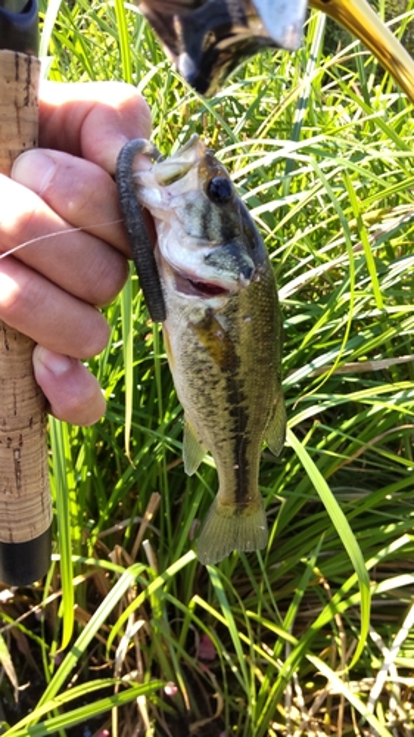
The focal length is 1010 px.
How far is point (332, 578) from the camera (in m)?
0.411
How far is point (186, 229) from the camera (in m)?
0.273
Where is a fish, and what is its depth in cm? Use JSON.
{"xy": [217, 336], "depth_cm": 28.3}
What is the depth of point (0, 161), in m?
0.252
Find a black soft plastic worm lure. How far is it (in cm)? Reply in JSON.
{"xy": [140, 226], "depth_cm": 25.4}
